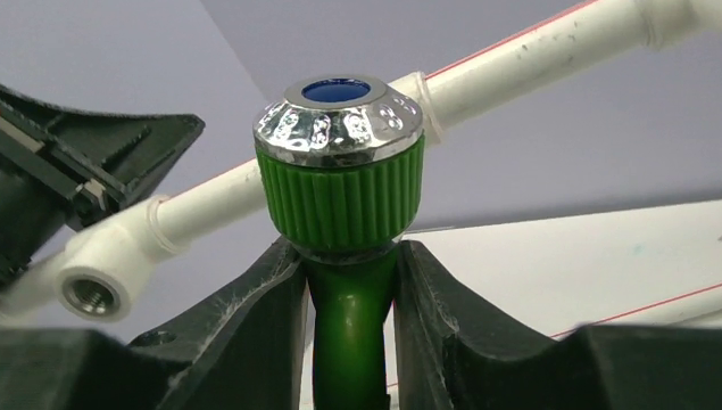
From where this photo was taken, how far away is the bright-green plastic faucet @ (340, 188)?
approximately 9.9 centimetres
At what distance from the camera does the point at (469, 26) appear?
approximately 58.6 centimetres
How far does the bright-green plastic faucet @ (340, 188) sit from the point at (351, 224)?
approximately 0.9 centimetres
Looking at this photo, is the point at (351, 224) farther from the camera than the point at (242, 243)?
nope
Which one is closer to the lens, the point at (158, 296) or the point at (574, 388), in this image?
the point at (574, 388)
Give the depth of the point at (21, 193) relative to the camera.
approximately 26.4 centimetres
